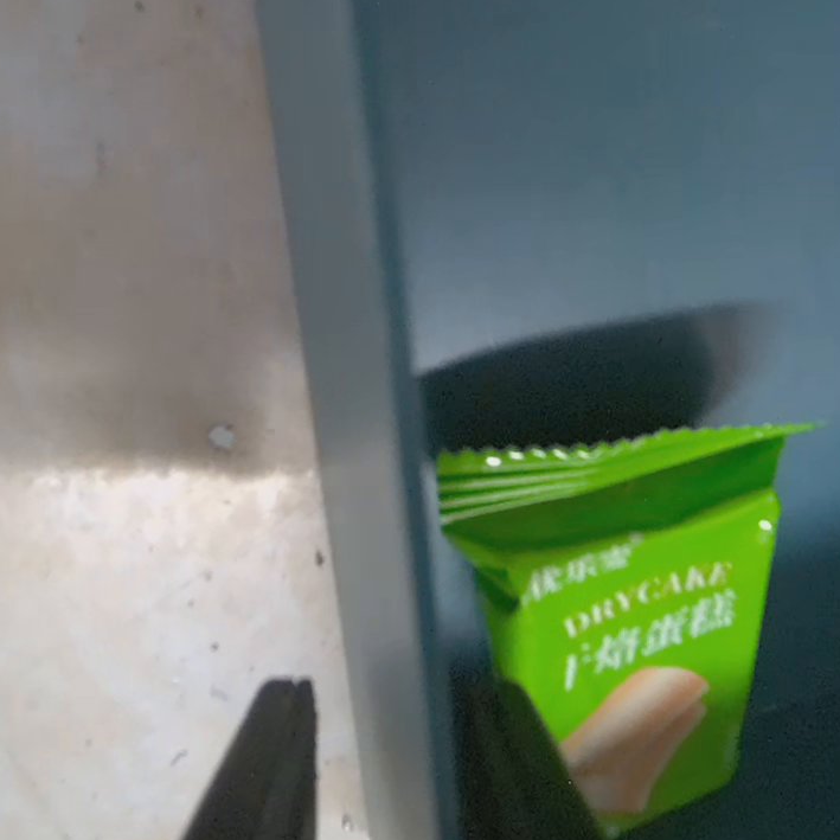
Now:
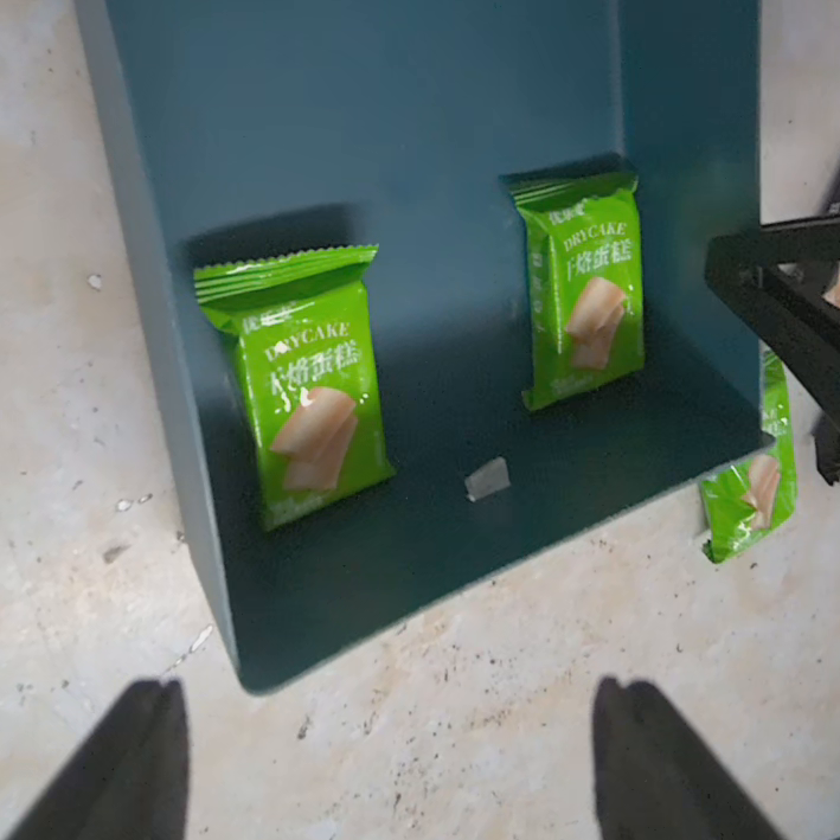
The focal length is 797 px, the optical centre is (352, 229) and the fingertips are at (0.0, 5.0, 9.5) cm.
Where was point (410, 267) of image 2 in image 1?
out of view
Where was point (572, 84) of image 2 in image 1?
out of view
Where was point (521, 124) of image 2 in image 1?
out of view
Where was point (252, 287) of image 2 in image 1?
[550, 494]
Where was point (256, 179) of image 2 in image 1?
[572, 271]
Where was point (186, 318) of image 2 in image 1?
[420, 530]
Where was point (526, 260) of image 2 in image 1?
out of view
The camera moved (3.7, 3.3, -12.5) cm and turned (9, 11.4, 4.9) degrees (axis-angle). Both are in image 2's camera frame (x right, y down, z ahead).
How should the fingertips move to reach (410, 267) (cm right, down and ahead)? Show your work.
In image 1: out of view, so can't triangulate
Estimated depth ≈ 25.6 cm
Right of the camera = (x - centre x) · depth / focal length = (410 - 352) · 25.6 / 797 = 1.9 cm
Down from the camera = (y - centre y) · depth / focal length = (267 - 229) · 25.6 / 797 = 1.2 cm
From the fingertips = (right, down, depth) - fingertips = (1.9, 1.2, 25.6) - (0.0, 5.0, 9.5) = (1.9, -3.8, 16.1) cm
Would closing now pinch that exact spot? no
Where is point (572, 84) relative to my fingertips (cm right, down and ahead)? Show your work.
In image 1: out of view, so can't triangulate
Estimated depth ≈ 27.4 cm
Right of the camera ≈ 7.6 cm
Down from the camera ≈ -4.7 cm
From the fingertips = (right, down, depth) - fingertips = (7.6, -4.7, 27.4) - (0.0, 5.0, 9.5) = (7.6, -9.7, 17.9) cm
Would closing now pinch that exact spot? no
